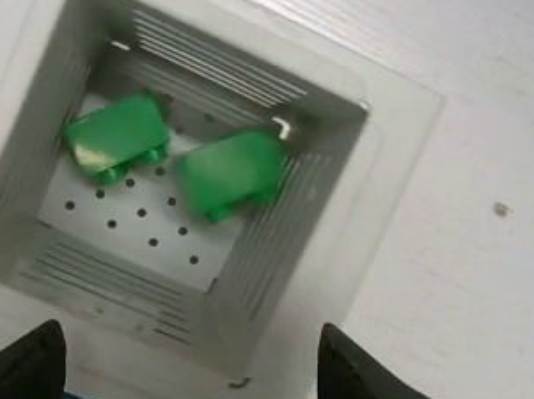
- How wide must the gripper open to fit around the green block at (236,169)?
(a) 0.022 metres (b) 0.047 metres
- (a)
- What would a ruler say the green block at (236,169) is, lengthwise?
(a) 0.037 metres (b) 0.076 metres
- (a)
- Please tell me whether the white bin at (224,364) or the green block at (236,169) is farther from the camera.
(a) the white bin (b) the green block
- (b)
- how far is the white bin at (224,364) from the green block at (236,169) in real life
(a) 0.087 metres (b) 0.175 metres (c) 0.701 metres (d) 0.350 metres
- (a)
